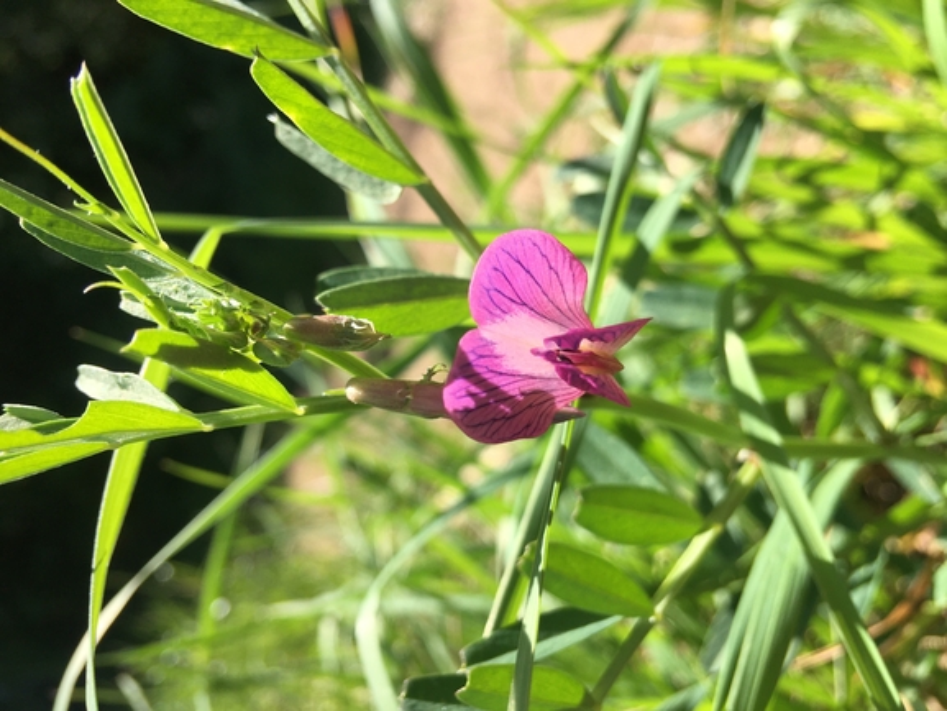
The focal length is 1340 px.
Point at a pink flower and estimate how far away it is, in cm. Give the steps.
Location: (530, 342)
Opposite edges: (507, 440), (553, 237)
Apparent span = √((553 − 507)² + (440 − 237)²) = 208 px
True span ≈ 2.1 cm
Distance from the camera = focal length × true span / apparent span = 1340 × 2.1 / 208 = 13.5 cm
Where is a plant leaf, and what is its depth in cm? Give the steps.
Location: (212, 368)
Opposite edges: (135, 335), (296, 406)
Apparent span = √((296 − 135)² + (406 − 335)²) = 176 px
True span ≈ 1.7 cm
Distance from the camera = focal length × true span / apparent span = 1340 × 1.7 / 176 = 12.9 cm
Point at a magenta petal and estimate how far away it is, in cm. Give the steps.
Location: (501, 393)
Opposite edges: (448, 375), (558, 409)
Apparent span = √((558 − 448)² + (409 − 375)²) = 115 px
True span ≈ 1.2 cm
Distance from the camera = focal length × true span / apparent span = 1340 × 1.2 / 115 = 14.0 cm
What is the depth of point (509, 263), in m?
0.131
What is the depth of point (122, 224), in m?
0.131
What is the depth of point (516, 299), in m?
0.134
